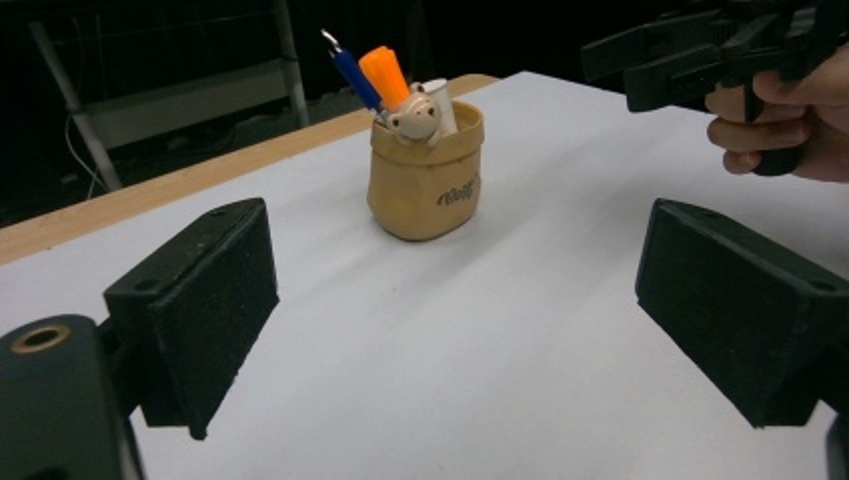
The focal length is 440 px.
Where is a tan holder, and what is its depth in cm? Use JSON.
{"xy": [425, 179], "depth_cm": 28.3}
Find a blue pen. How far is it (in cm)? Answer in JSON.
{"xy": [345, 65], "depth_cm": 26.8}
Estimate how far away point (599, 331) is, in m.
0.244
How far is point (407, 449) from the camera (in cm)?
19.0
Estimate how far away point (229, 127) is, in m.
2.077
